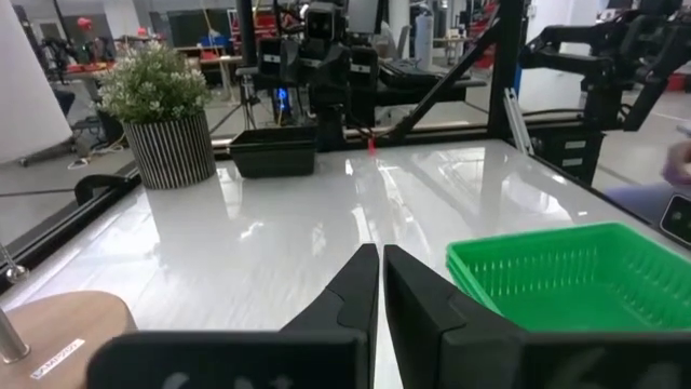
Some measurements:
Of pixel x=193, y=122 and pixel x=254, y=214, the more remote from the camera is pixel x=193, y=122.
The camera sees pixel x=144, y=124 at a depth of 54.1 centimetres.
Measured from the camera, pixel x=358, y=273 is 8.2 centimetres away.
